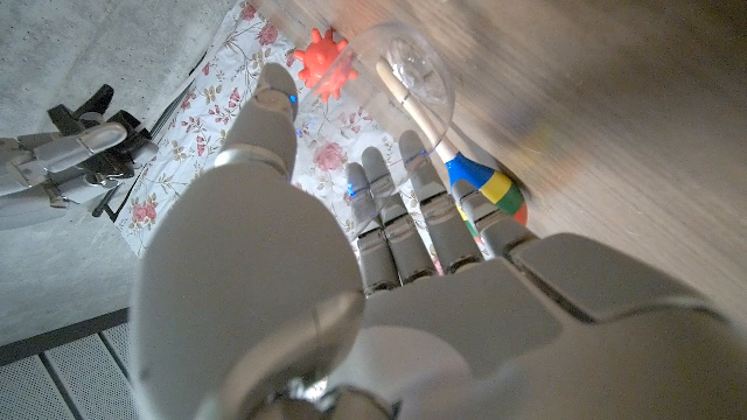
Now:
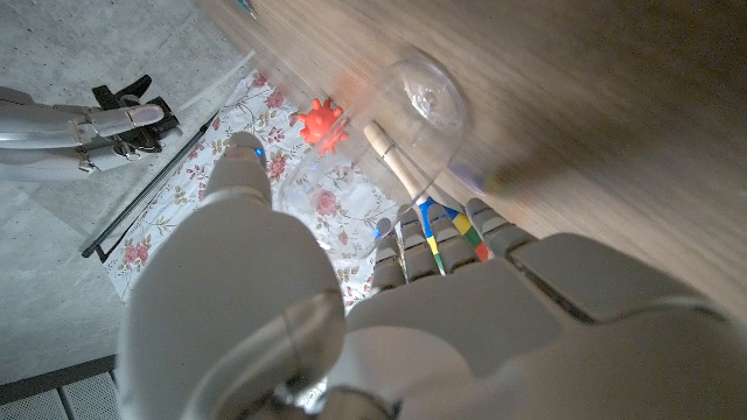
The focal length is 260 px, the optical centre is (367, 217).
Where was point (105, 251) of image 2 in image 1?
[114, 210]
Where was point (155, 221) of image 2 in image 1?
[158, 178]
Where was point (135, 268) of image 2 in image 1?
[146, 227]
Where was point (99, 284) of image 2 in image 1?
[115, 241]
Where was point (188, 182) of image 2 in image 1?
[185, 136]
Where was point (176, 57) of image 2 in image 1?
out of view
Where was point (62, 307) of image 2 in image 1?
[85, 264]
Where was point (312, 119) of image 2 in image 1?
[312, 56]
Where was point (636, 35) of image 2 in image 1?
out of view
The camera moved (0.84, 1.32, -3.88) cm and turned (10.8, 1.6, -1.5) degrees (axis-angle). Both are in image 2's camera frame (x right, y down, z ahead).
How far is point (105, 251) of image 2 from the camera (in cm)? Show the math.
Match in image 1: (114, 210)
Lens distortion: small
Without the rotation = (114, 210) rotated by (-10.8, -1.6, 1.5) degrees = (96, 253)
Parallax in x = 96 - 105 = -9 px, too small to triangulate
Depth by eye ≈ 92.6 cm
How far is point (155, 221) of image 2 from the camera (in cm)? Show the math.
Match in image 1: (158, 178)
Lens distortion: small
Without the rotation = (158, 178) rotated by (-10.8, -1.6, 1.5) degrees = (149, 221)
Parallax in x = 149 - 155 = -6 px, too small to triangulate
Depth by eye ≈ 88.0 cm
